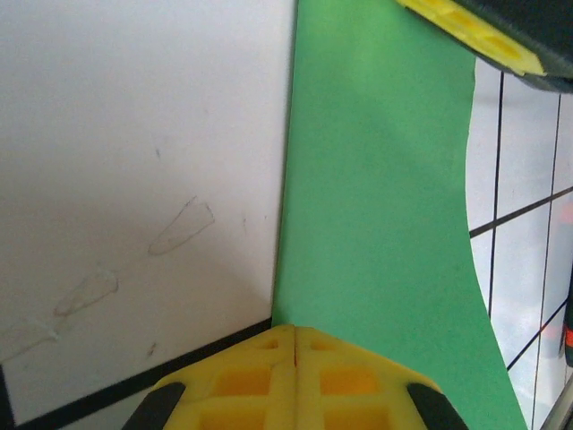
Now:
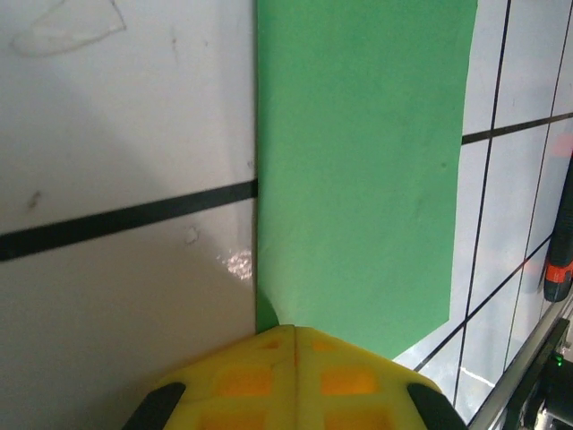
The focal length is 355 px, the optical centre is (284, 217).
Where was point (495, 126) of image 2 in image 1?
[498, 216]
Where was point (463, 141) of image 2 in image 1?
[469, 236]
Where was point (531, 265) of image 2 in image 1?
[548, 332]
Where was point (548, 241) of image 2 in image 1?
[564, 306]
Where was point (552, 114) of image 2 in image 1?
[553, 192]
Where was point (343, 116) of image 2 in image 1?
[367, 240]
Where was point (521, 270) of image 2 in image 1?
[538, 336]
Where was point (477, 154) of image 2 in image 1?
[483, 243]
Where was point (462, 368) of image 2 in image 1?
out of view
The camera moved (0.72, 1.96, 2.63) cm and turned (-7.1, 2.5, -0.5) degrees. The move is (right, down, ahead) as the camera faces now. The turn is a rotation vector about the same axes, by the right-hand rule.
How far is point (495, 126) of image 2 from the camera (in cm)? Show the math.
Same point in image 1: (498, 216)
Lens distortion: small
Corrected for the turn = (498, 216) rotated by (7.1, -2.5, 0.5) degrees = (479, 174)
Disparity in y = 174 − 126 = 48 px
Pixels from centre = 174 − 217 = -43 px
Depth = (focal length × move down − pixels from centre × move ahead) / disparity = (355 × 1.96 − (-43) × 2.63) / 48 = (695.8 − (-113.09)) / 48 = 808.89 / 48 = 16.9 cm
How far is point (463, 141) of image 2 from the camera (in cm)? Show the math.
Same point in image 1: (469, 236)
Lens distortion: small
Corrected for the turn = (469, 236) rotated by (7.1, -2.5, 0.5) degrees = (450, 194)
Disparity in y = 194 − 141 = 53 px
Pixels from centre = 194 − 217 = -23 px
Depth = (focal length × move down − pixels from centre × move ahead) / disparity = (355 × 1.96 − (-23) × 2.63) / 53 = (695.8 − (-60.49)) / 53 = 756.29 / 53 = 14.3 cm
